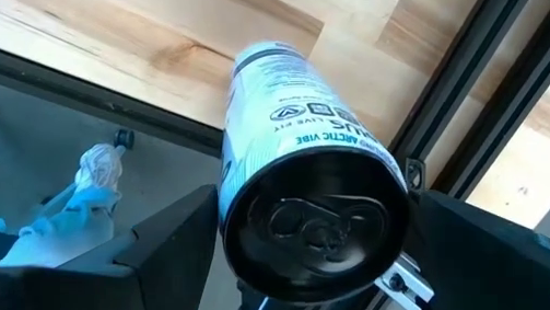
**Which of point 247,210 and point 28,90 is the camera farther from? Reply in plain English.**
The more distant is point 28,90.

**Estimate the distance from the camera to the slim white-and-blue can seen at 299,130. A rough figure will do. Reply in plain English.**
96 millimetres, roughly.

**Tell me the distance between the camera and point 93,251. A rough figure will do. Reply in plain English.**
67 millimetres or so.

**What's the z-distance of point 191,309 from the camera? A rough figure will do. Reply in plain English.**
Approximately 85 millimetres.

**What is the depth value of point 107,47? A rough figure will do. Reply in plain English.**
221 millimetres from the camera.

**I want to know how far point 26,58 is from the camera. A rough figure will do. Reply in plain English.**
About 219 millimetres.

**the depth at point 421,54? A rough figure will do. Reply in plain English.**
I'd estimate 244 millimetres.

